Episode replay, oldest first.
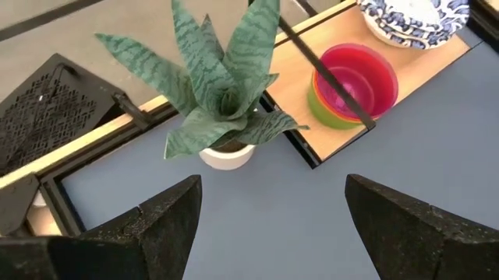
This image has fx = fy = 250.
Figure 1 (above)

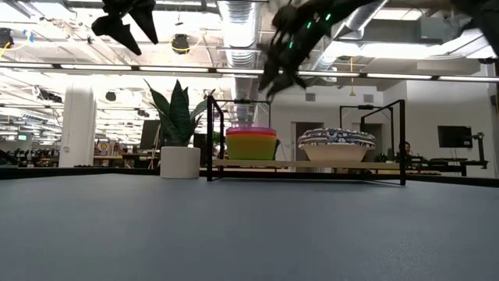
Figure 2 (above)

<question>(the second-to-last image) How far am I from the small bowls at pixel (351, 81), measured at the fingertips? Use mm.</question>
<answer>344 millimetres away.</answer>
